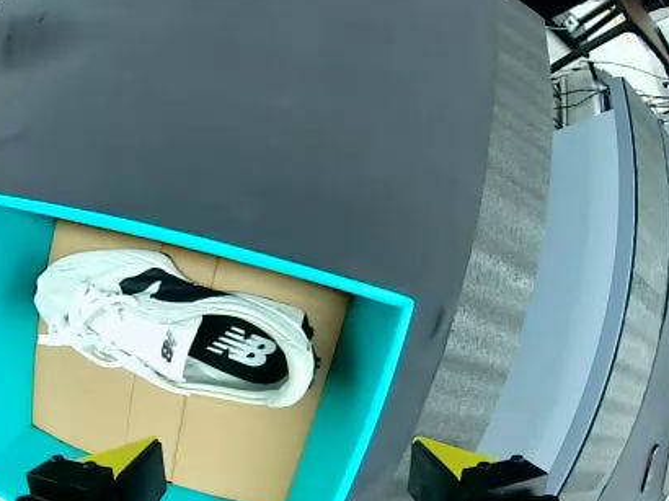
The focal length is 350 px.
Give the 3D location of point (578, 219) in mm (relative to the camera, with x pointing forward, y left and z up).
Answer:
(597, -516, 91)

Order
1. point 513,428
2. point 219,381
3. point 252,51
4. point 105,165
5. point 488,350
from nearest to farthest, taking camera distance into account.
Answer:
point 219,381, point 105,165, point 252,51, point 488,350, point 513,428

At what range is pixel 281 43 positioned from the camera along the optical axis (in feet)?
1.232

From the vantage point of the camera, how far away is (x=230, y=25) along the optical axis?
36.5cm

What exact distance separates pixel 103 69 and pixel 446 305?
0.525 m

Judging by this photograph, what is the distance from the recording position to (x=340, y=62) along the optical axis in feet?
1.275

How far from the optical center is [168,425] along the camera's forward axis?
31.7 cm

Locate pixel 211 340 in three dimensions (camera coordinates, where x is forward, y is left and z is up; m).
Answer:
(0.290, 0.111, -0.080)

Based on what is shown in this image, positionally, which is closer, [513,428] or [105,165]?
[105,165]

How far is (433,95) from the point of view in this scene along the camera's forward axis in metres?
0.412

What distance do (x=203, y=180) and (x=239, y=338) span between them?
17.4 cm

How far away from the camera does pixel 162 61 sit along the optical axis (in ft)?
1.130

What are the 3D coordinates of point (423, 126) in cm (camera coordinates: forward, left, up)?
(40.4, -11.3, 15.7)

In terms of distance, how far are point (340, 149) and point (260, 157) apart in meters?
0.089

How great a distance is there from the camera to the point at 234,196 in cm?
35.3

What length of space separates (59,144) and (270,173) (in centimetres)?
27.2

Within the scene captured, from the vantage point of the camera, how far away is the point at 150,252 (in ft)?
1.018

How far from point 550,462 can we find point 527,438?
0.311 feet

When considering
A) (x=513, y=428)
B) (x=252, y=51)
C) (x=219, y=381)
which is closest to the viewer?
(x=219, y=381)

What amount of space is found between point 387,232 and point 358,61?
0.224 meters

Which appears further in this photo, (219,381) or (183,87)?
(183,87)

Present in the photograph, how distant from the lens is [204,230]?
0.344 metres
